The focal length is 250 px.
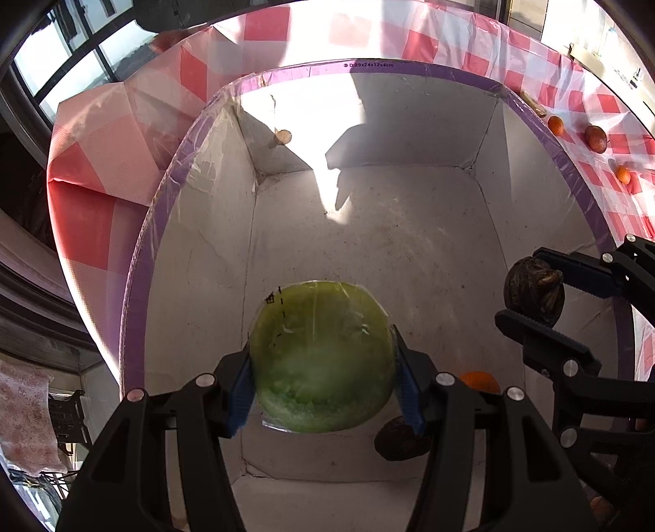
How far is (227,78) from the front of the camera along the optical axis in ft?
0.735

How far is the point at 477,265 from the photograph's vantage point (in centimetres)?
19.8

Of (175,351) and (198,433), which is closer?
(198,433)

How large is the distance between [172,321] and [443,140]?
27.4cm

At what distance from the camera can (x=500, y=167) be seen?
0.599ft

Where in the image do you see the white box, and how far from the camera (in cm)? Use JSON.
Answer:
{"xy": [409, 253], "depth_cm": 21.0}

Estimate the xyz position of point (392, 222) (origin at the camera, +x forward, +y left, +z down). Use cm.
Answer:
(22.3, -6.0, -4.3)

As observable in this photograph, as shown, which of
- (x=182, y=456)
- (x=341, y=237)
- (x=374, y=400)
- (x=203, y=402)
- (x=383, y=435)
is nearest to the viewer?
(x=182, y=456)

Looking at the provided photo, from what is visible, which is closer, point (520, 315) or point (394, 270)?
point (520, 315)

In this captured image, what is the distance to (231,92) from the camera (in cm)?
15.4

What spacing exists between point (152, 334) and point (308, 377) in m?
0.081

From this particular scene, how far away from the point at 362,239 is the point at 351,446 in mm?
171

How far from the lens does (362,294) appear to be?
9.7 centimetres

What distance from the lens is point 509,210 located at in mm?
185

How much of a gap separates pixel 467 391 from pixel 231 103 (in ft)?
0.767

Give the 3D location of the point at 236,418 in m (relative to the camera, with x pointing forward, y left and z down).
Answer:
(0.070, 0.030, 0.050)

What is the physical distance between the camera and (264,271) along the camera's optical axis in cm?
21.6

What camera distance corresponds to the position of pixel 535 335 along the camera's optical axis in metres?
0.078
